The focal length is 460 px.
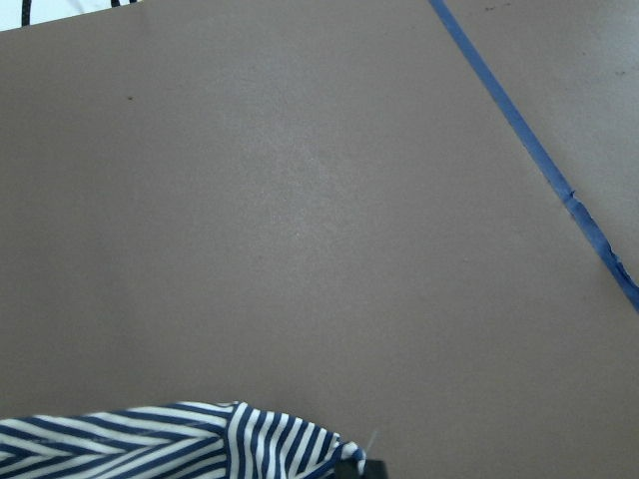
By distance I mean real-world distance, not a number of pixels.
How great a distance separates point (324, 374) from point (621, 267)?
6.65 inches

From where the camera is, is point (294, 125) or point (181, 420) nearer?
point (181, 420)

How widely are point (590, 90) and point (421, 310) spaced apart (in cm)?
19.8

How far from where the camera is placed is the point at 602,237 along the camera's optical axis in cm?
25.6

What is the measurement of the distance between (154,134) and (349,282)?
14.0cm

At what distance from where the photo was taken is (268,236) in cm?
24.1

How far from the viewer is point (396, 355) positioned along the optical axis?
220 mm

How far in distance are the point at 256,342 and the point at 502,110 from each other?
0.207 meters

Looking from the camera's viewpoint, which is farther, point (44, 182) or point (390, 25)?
point (390, 25)

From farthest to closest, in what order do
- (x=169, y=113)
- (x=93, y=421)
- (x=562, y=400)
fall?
(x=169, y=113), (x=562, y=400), (x=93, y=421)

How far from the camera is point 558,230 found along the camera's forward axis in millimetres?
256

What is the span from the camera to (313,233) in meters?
0.244

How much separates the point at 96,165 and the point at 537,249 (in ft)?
0.799

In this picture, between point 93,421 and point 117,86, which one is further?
point 117,86

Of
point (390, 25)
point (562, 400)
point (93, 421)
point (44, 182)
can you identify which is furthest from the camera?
point (390, 25)

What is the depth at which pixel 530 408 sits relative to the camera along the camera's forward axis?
0.214 m

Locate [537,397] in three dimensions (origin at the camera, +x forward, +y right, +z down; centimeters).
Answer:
(21.6, 10.2, 7.5)

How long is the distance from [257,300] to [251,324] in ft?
0.040

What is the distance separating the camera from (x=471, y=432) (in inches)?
8.17

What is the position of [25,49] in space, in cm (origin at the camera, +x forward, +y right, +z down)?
(28.2, -18.1, -11.6)

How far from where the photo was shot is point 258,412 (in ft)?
0.644

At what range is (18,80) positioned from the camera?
0.892ft

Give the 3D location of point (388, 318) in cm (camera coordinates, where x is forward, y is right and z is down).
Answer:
(22.8, 3.4, 4.0)
